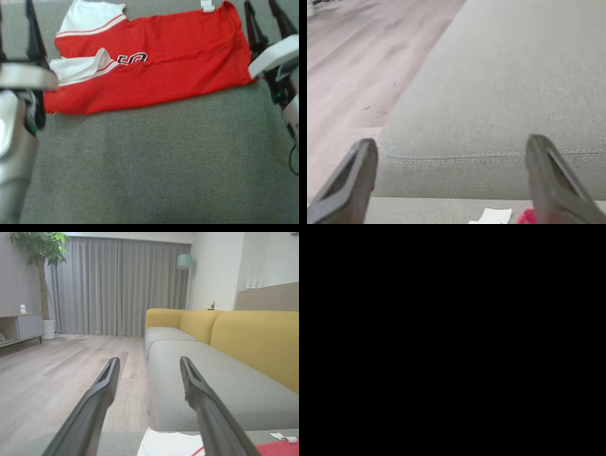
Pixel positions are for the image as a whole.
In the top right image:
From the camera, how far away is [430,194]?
466 millimetres

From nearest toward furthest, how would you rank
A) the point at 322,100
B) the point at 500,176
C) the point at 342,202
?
1. the point at 342,202
2. the point at 500,176
3. the point at 322,100

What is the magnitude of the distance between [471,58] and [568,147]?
0.931 feet

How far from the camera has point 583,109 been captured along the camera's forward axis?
0.46m

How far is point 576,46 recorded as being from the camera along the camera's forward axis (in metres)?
0.60

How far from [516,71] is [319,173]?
0.75 metres

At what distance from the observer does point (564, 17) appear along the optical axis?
0.73 m

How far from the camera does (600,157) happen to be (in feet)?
1.36

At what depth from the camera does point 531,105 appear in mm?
486

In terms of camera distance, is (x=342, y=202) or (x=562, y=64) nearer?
(x=342, y=202)

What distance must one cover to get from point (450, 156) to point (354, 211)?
15.01 inches

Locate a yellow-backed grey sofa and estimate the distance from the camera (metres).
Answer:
[603,61], 0.540 metres

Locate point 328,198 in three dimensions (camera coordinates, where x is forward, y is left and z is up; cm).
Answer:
(8.5, 3.0, -2.0)

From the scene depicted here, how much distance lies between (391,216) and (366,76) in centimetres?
141.2

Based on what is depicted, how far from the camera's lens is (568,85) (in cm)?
50.3

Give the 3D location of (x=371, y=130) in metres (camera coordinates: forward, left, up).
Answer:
(1.244, 0.291, -0.063)

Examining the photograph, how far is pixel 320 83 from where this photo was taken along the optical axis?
173.7 cm

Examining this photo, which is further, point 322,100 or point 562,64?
point 322,100
